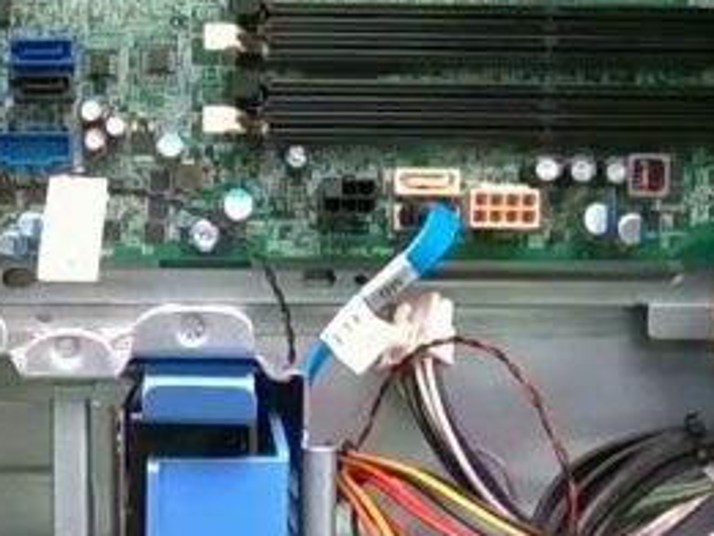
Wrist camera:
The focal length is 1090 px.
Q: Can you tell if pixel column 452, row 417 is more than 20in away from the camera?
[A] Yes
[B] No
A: [B]
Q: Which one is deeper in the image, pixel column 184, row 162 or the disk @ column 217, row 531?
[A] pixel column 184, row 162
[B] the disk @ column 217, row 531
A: [A]
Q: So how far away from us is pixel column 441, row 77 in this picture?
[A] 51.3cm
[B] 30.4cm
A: [B]
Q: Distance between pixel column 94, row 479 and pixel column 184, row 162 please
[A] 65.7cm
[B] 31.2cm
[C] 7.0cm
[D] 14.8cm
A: [D]
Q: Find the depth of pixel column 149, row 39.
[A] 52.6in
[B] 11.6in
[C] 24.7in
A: [B]
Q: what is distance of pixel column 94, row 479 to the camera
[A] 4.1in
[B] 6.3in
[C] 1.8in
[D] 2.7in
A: [B]
